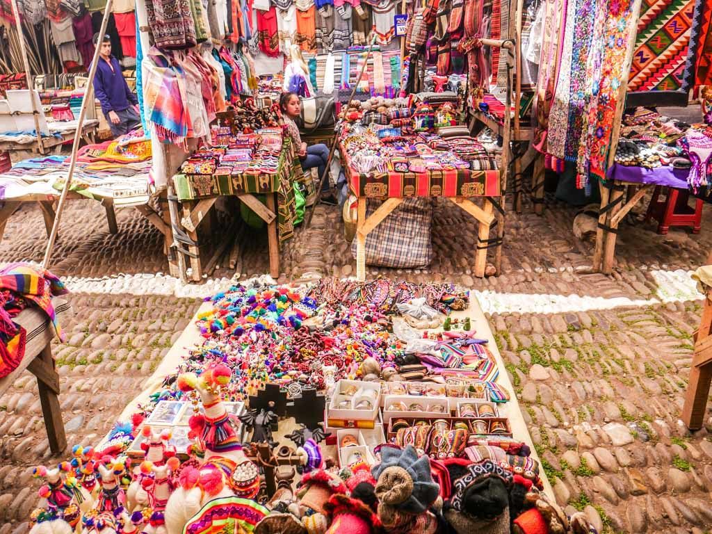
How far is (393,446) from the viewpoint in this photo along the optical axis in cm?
188

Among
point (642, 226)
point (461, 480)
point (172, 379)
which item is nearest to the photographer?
point (461, 480)

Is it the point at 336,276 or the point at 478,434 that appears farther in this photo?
the point at 336,276

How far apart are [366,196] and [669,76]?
120 inches

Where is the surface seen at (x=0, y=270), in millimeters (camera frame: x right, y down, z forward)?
(-1806, 19, 2859)

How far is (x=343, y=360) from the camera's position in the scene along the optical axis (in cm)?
305

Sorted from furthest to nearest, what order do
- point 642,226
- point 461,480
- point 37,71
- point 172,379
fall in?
point 37,71
point 642,226
point 172,379
point 461,480

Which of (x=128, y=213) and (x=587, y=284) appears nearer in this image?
(x=587, y=284)

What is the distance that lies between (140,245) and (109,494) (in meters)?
4.66

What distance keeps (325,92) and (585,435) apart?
31.1 feet

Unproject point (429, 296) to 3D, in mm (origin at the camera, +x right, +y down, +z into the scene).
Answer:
(498, 200, 3820)

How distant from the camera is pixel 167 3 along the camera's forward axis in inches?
187

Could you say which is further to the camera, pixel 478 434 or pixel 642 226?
pixel 642 226

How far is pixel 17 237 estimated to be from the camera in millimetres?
6574

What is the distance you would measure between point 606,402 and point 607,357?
0.57 metres

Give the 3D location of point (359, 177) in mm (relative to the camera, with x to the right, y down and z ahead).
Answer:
(33, -777, 4895)

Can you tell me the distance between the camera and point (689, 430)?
330 cm

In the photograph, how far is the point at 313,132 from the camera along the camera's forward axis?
793cm

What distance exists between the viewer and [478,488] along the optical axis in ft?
5.11

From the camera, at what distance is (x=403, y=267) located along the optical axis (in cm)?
555

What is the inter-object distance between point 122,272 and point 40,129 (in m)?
2.87

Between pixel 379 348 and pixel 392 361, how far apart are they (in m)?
0.15

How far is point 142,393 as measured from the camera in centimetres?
288
